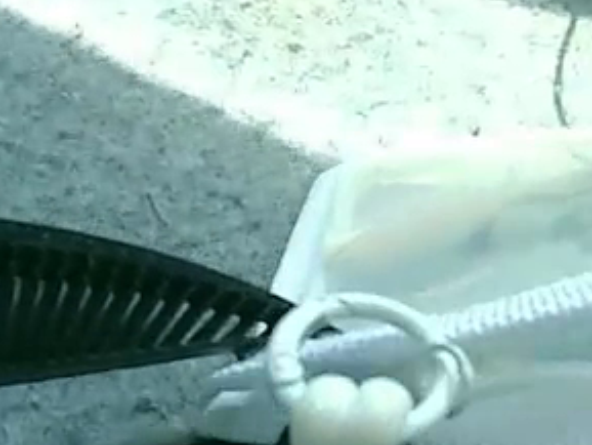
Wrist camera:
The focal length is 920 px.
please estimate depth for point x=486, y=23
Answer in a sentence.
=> From the viewpoint of this photo, point x=486, y=23 is 37 centimetres away.
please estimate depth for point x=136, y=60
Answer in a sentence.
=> From the viewpoint of this photo, point x=136, y=60 is 36 centimetres away.
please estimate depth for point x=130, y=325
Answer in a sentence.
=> From the viewpoint of this photo, point x=130, y=325 is 14 centimetres away.
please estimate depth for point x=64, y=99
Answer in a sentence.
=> From the viewpoint of this photo, point x=64, y=99 is 35 centimetres away.
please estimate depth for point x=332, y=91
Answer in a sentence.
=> From the viewpoint of this photo, point x=332, y=91 is 35 centimetres away.
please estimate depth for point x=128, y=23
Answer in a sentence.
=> From the viewpoint of this photo, point x=128, y=23 is 38 centimetres away.
